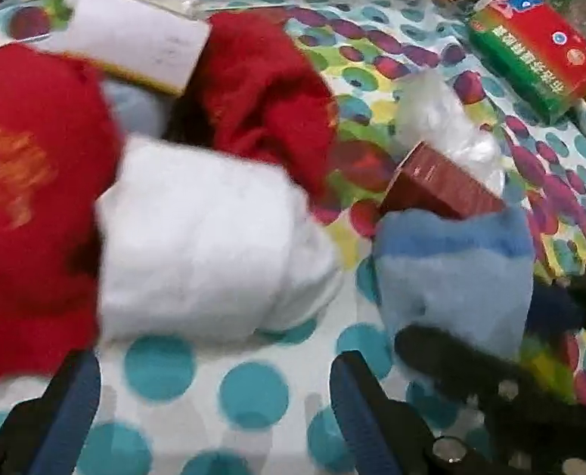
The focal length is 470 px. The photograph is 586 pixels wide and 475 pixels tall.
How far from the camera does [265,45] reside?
0.565ft

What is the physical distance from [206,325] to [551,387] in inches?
5.92

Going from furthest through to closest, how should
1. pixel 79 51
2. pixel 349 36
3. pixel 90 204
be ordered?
pixel 349 36 → pixel 79 51 → pixel 90 204

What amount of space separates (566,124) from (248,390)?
0.332 m

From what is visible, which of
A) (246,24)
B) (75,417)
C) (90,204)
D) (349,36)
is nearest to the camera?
(75,417)

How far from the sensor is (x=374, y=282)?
0.626 feet

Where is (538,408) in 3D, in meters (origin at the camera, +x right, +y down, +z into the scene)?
(0.082, 0.055, 0.130)

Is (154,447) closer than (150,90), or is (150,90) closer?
(154,447)

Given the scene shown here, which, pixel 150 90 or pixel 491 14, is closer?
pixel 150 90

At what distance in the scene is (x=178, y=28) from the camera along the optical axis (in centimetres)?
15.4

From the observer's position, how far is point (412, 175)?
0.191 metres

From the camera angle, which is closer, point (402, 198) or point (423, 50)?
point (402, 198)

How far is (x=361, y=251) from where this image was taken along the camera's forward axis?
0.650 ft

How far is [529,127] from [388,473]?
0.303 metres

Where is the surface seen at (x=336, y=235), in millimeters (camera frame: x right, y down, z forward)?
(19, -1, 199)

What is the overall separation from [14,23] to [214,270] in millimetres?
221

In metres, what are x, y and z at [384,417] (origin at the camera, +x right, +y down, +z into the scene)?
(0.020, 0.036, 0.089)

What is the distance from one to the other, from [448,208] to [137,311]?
0.130m

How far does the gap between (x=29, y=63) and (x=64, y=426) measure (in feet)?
0.324

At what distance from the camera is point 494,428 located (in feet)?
0.463

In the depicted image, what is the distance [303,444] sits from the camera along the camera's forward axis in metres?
0.146

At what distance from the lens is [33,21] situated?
227 millimetres

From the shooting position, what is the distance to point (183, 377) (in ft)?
0.484
